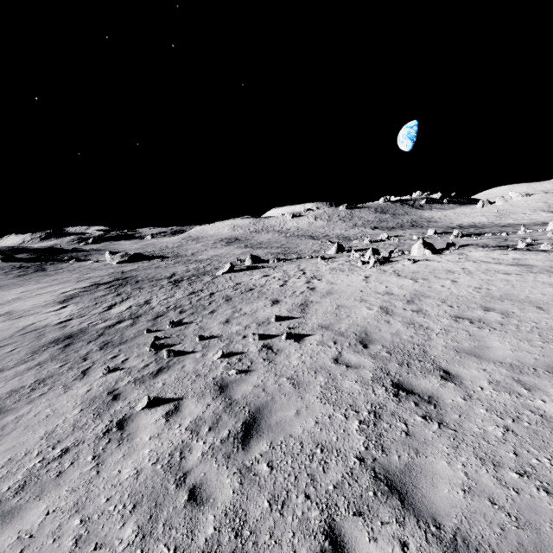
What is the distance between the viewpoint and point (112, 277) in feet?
109

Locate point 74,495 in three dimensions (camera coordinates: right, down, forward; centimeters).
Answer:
(-307, 334, 421)

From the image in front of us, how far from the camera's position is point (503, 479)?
351 cm

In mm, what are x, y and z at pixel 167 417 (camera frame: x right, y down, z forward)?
(-2284, 2952, 5777)

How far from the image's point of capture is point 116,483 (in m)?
4.32

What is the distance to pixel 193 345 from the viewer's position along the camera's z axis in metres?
9.64

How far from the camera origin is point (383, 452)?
4.17 m

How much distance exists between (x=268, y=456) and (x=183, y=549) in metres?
1.54

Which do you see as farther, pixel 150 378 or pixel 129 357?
pixel 129 357

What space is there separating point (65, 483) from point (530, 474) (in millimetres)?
6771

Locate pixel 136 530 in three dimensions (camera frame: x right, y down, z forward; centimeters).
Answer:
(-180, 327, 355)

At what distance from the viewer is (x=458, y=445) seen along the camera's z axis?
4.09 metres

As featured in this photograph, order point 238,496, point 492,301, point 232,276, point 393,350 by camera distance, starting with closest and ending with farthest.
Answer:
point 238,496 → point 393,350 → point 492,301 → point 232,276

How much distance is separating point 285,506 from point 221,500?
897mm

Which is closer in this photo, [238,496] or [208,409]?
[238,496]

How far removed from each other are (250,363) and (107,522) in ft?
14.1

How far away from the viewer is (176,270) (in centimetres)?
3444

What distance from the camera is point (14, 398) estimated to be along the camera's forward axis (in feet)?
25.1

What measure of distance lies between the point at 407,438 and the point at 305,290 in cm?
1096

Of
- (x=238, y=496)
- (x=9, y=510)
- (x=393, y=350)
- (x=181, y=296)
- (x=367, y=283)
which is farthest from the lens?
(x=181, y=296)

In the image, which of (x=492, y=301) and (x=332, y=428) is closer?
(x=332, y=428)

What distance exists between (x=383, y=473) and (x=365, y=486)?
1.04ft

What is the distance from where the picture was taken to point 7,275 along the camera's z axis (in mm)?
47844
